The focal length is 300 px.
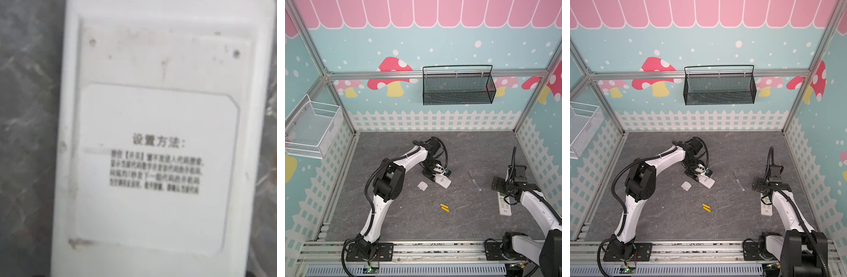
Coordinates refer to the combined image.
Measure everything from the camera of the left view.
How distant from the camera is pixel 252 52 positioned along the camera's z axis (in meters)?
0.073

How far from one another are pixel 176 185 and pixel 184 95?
0.068 ft

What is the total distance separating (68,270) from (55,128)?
0.046 metres

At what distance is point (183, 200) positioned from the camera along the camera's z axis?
75mm

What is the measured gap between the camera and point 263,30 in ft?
0.239

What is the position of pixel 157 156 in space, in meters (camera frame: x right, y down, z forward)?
(0.005, 0.004, 0.075)

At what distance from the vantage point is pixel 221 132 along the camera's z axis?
7.4 centimetres

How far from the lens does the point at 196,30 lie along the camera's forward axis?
0.073 metres

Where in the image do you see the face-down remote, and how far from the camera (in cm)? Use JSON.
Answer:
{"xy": [157, 139], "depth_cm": 7.5}

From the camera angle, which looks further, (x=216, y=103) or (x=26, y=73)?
(x=26, y=73)

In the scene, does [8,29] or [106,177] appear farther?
[8,29]

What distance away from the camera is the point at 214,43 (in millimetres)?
73

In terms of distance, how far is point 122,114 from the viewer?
0.076 metres

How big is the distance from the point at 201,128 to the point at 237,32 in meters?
0.023

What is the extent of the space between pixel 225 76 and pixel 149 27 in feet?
0.071

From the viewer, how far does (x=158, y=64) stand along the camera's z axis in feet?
0.244

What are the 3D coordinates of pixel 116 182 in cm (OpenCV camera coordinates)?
(-0.6, 1.0, 7.6)
